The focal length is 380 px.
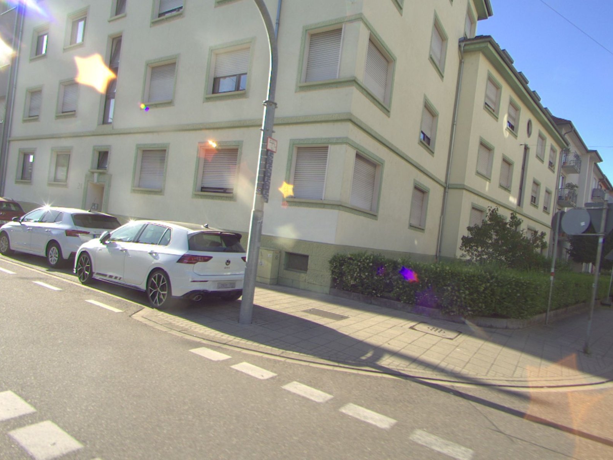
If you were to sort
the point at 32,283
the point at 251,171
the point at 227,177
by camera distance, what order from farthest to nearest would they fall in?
the point at 227,177
the point at 251,171
the point at 32,283

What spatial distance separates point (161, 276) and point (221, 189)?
20.6ft

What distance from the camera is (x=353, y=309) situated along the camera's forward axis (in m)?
8.33

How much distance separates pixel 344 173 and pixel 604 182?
4847 centimetres

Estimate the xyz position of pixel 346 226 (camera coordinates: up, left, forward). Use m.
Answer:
(0.08, -1.10, 10.20)

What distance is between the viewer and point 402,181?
13.2 metres

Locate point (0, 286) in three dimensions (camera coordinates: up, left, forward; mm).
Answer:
(-1023, 5733, 7463)

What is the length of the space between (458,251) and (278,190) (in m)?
10.3

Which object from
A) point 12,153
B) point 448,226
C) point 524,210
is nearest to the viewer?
point 448,226

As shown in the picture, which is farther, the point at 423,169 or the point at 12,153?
the point at 12,153

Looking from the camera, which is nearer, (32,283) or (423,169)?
(32,283)

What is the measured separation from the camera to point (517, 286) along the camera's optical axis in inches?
315

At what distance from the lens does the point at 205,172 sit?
512 inches

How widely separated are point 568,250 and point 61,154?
3597cm

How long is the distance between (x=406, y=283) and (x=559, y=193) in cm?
2949

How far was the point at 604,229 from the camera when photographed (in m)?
7.22

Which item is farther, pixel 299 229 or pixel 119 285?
pixel 299 229

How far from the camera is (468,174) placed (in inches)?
680

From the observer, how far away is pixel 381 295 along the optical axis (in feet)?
29.0

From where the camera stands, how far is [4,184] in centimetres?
2195

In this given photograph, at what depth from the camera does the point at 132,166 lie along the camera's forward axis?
598 inches

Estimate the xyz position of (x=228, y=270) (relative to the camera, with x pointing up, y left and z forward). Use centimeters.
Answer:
(-71, 139, 688)

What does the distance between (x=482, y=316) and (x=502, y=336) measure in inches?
21.1
